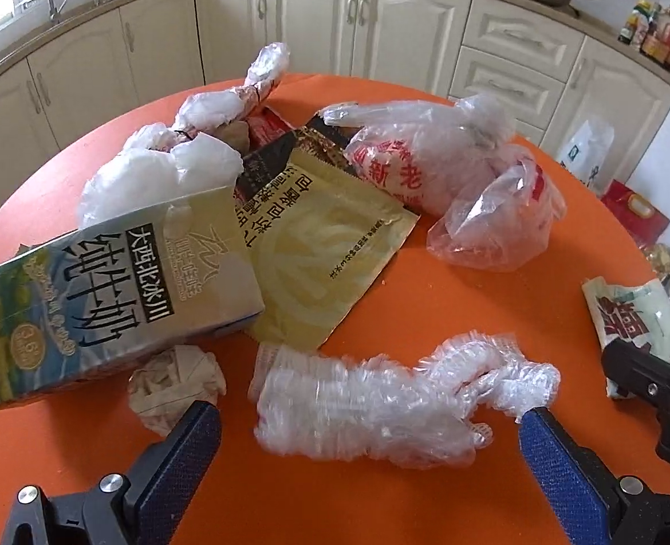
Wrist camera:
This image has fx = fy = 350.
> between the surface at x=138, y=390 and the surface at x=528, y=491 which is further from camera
The surface at x=528, y=491 is farther.
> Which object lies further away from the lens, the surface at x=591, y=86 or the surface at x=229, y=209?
The surface at x=591, y=86 is deeper.
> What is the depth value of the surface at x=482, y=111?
The surface at x=482, y=111 sits about 19.8 centimetres away.
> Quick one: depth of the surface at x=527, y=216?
19.3 centimetres or so.
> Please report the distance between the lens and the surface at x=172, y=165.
Approximately 18.3 centimetres.
